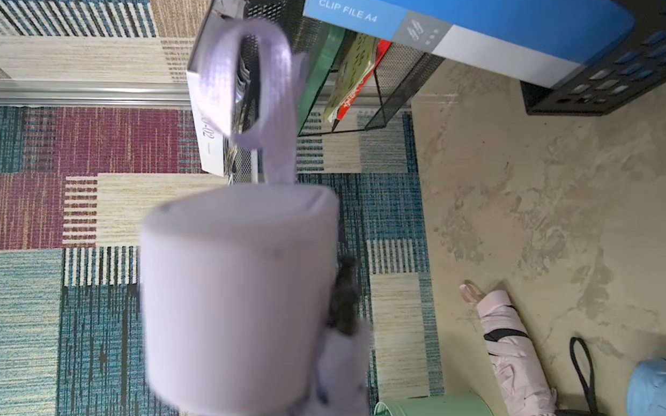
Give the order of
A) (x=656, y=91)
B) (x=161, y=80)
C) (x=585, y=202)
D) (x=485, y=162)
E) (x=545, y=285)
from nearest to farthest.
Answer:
(x=656, y=91)
(x=585, y=202)
(x=545, y=285)
(x=485, y=162)
(x=161, y=80)

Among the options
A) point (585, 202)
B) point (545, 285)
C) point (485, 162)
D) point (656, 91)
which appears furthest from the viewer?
point (485, 162)

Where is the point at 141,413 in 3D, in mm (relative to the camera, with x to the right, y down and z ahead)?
(-357, 358, 600)

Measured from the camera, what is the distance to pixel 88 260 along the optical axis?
0.632 metres

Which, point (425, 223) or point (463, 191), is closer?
point (463, 191)

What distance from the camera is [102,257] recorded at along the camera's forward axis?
0.641 metres

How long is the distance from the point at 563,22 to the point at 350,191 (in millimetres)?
513

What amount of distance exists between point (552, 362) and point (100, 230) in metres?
0.759

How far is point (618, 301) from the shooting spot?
0.412 m

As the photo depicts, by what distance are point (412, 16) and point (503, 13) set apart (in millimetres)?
71

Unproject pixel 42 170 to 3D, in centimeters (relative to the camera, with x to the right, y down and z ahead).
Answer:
(-57.4, -7.2, 64.3)

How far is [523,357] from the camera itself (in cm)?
48.3

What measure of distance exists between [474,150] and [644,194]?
25.6 centimetres

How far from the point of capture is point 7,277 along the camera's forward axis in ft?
1.912

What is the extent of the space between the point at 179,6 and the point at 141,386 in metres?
0.615

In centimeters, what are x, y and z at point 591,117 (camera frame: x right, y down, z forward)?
(27.4, -8.8, 45.0)

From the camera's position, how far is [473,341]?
621mm

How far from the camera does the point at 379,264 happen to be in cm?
79.6

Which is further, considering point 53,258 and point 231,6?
point 53,258

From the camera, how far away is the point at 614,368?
1.353ft

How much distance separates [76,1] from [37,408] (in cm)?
63.8

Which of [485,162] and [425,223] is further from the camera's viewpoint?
[425,223]

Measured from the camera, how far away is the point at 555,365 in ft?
1.568
